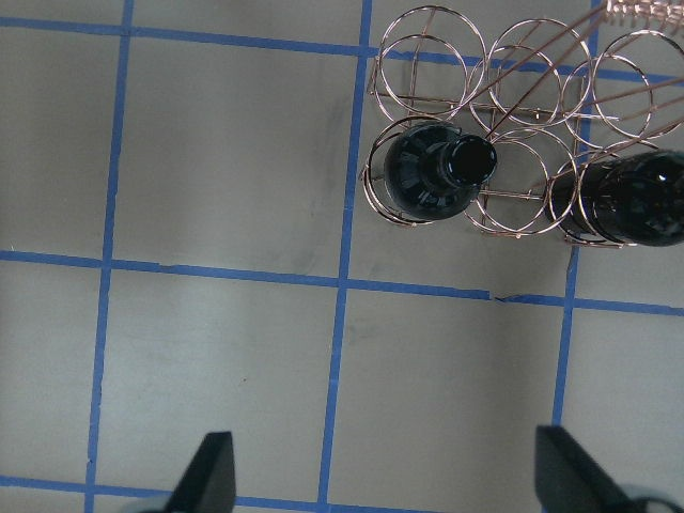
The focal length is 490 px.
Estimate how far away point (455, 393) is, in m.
0.521
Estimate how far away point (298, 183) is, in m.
0.511
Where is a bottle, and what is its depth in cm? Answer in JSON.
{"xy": [438, 166], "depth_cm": 27.7}
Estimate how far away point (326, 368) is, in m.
0.518
